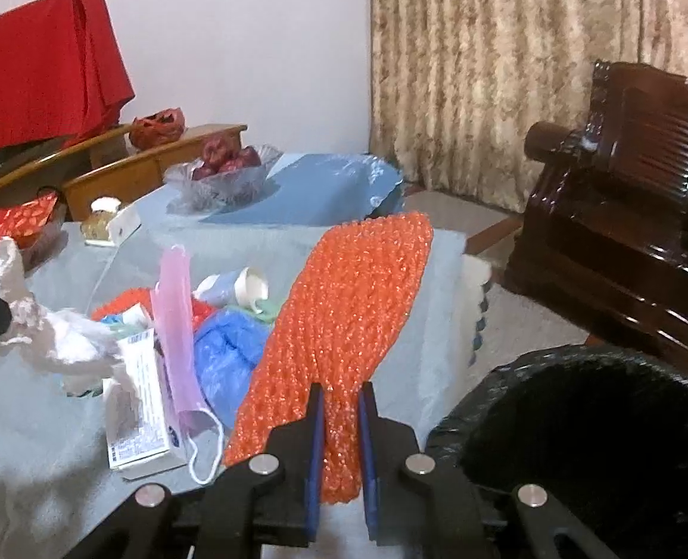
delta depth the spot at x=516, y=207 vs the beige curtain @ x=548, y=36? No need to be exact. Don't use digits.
Five hundred ninety millimetres.
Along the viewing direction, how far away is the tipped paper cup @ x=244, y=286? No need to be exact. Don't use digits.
Three hundred sixty-one millimetres.
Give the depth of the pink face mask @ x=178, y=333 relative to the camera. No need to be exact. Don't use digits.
Two hundred seventy-nine millimetres.
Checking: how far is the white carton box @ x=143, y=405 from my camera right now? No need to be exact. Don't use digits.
Two hundred thirty-eight millimetres.
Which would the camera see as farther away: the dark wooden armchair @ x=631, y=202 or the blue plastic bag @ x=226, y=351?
The dark wooden armchair.
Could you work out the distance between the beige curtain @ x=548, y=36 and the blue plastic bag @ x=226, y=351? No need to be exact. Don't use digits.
Two thousand seventy-seven millimetres.
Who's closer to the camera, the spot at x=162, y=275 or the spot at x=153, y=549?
The spot at x=153, y=549.
